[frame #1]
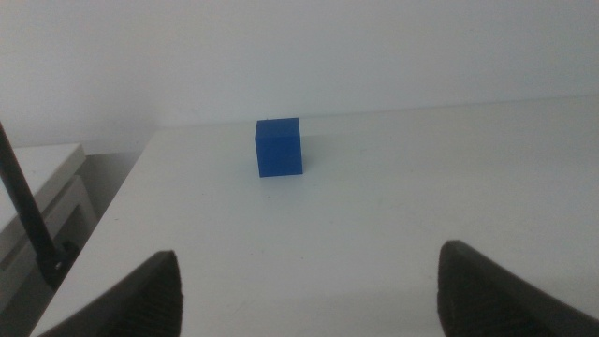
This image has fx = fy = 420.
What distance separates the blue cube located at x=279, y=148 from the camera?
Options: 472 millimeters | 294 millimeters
472 millimeters
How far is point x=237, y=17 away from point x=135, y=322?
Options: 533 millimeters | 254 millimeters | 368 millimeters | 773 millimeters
533 millimeters
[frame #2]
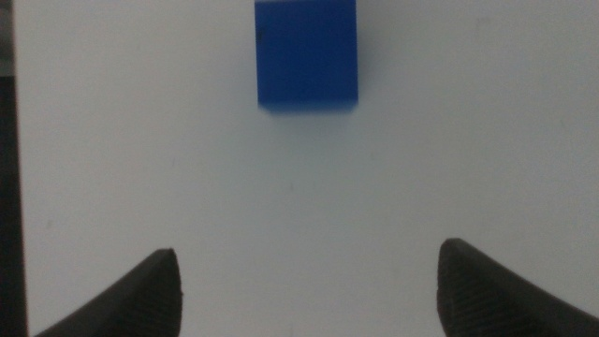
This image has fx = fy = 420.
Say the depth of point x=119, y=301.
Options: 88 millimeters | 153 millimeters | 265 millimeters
88 millimeters
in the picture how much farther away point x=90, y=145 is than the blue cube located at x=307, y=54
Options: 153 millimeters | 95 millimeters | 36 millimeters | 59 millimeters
59 millimeters
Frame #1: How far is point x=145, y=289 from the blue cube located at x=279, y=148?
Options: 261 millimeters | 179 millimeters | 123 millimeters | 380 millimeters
380 millimeters
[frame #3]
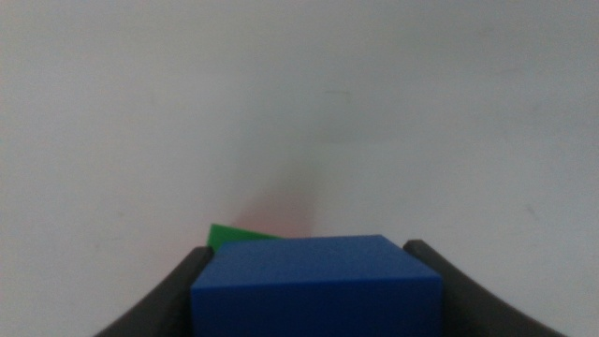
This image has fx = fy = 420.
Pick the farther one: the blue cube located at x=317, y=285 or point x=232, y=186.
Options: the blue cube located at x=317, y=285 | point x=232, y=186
point x=232, y=186
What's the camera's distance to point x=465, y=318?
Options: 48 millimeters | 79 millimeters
79 millimeters
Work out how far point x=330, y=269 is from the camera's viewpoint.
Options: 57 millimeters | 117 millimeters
117 millimeters
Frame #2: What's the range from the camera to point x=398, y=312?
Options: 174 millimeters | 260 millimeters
260 millimeters
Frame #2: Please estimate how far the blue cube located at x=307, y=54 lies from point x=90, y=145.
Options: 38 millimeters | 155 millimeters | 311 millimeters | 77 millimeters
155 millimeters
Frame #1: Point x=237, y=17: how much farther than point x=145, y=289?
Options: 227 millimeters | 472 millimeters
472 millimeters
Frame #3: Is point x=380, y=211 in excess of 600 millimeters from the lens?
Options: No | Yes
No
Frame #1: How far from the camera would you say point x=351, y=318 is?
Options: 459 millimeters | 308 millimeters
308 millimeters
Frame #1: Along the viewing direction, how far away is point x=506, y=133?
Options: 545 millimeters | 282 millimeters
545 millimeters
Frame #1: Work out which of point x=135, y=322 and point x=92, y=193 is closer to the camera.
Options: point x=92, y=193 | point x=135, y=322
point x=135, y=322
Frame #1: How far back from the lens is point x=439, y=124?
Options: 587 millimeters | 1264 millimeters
587 millimeters
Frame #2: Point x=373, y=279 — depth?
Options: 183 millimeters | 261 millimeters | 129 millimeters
261 millimeters
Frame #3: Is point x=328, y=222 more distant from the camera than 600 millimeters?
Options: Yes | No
No
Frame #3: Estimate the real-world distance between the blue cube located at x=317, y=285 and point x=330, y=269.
15 millimeters
